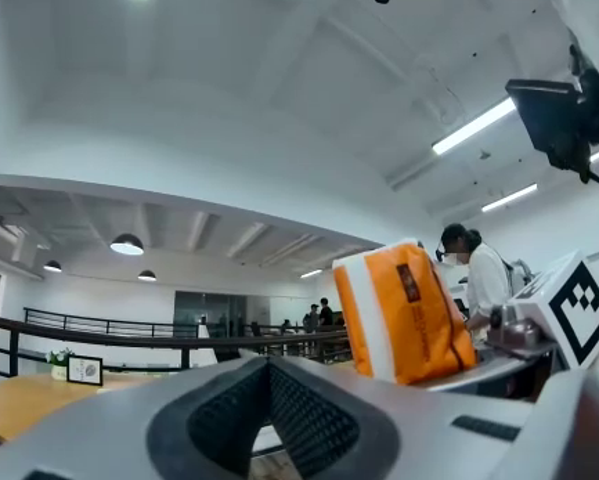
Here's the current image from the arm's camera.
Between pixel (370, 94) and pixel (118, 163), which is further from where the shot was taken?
Pixel (370, 94).
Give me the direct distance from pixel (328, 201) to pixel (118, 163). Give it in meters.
2.12 metres.
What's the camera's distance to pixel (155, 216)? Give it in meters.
3.74 metres.
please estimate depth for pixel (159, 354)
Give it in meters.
4.26 metres.
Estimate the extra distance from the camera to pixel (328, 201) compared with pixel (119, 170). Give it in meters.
1.22 metres.
